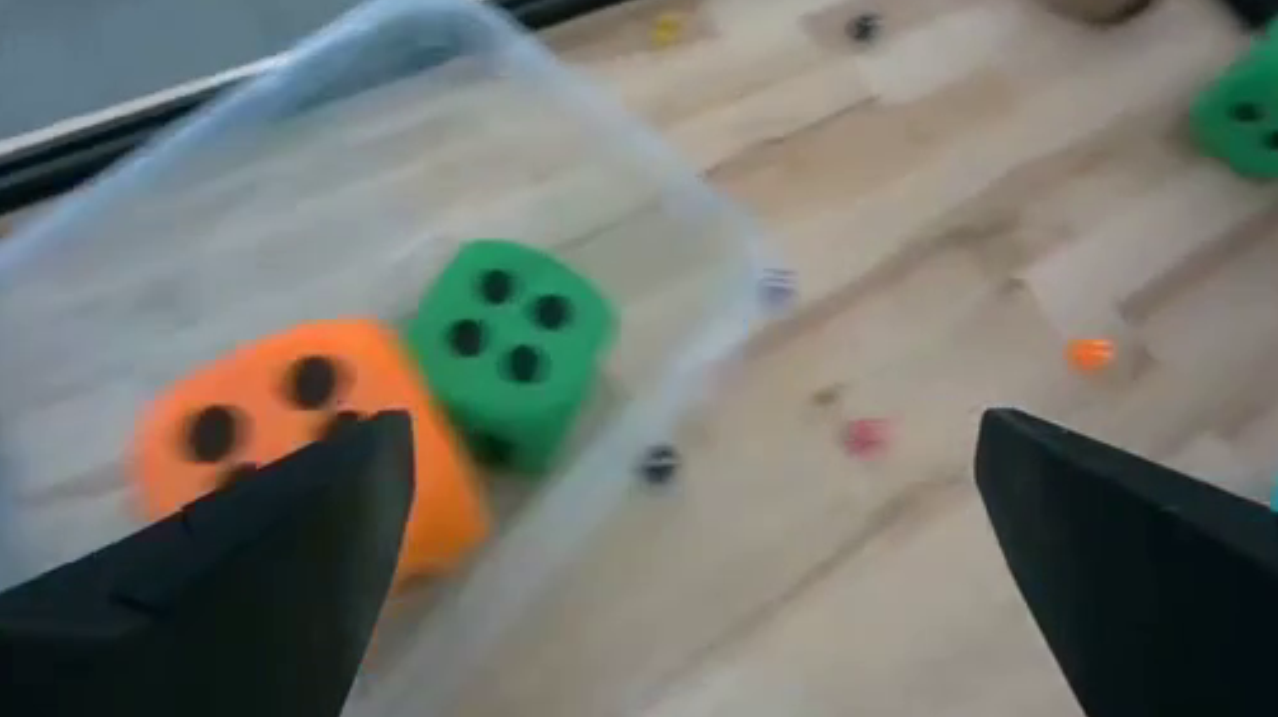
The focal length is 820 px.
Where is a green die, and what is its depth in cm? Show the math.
Position in the image: (510, 328)
Edges: (419, 307), (588, 395)
Size in pixels = √((588 − 419)² + (395 − 307)²) = 191 px
Actual size ≈ 7.7 cm
Distance from the camera = focal length × actual size ÷ size in pixels = 820 × 7.7 ÷ 191 = 33.1 cm
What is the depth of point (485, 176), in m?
0.455
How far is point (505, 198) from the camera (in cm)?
45.2
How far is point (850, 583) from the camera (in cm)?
39.9
